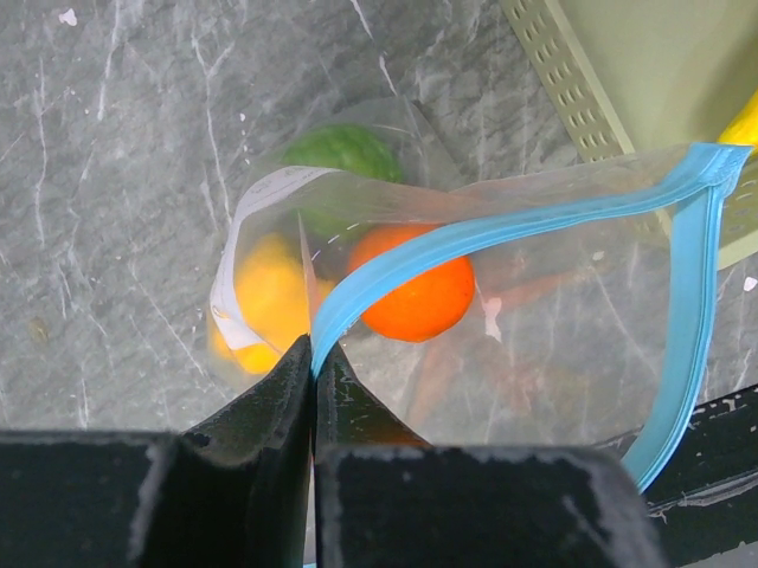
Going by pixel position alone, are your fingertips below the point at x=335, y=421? No.
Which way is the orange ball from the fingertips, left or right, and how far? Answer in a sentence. The arm's lateral step to align the jaws with the orange ball is 5.0 cm to the right.
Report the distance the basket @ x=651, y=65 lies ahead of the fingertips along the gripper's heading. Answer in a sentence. In the pointing direction, the distance still to close between the jaws and the basket is 23.9 cm.
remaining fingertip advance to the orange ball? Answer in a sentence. The gripper's remaining advance to be level with the orange ball is 8.2 cm.
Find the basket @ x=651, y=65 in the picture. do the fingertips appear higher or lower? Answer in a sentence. In the picture, the fingertips appear lower than the basket @ x=651, y=65.
